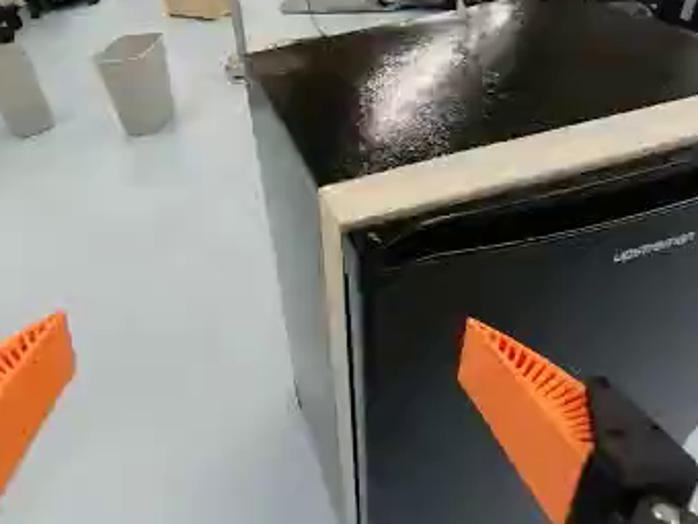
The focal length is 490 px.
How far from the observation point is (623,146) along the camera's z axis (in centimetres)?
40.3

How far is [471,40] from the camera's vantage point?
587 mm

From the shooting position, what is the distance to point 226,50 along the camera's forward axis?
9.562 ft

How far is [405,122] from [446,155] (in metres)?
0.067

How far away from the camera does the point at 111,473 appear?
3.317ft

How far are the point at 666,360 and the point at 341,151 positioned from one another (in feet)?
1.332

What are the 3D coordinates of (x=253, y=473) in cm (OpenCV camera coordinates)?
(-19.8, 43.0, 102.1)

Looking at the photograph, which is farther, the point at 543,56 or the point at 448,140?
the point at 543,56

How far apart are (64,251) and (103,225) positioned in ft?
0.547

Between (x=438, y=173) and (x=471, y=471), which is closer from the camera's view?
(x=438, y=173)

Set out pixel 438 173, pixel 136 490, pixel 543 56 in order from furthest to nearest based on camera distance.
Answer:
1. pixel 136 490
2. pixel 543 56
3. pixel 438 173

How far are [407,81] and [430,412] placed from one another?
32.7 cm

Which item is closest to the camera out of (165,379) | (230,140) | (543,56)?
(543,56)

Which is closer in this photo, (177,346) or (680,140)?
(680,140)

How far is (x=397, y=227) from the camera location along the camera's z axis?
34.8cm

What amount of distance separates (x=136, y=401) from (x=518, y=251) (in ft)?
3.440

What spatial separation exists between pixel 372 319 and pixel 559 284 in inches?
5.96

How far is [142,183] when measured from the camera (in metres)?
1.843

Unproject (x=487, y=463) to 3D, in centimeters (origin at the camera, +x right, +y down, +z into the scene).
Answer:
(14.7, 21.9, 58.8)

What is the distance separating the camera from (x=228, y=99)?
2.369 metres

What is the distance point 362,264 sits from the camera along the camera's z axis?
13.21 inches

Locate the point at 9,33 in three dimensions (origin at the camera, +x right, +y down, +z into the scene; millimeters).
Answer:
(-2805, -1886, 3536)

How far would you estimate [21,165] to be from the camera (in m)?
2.011
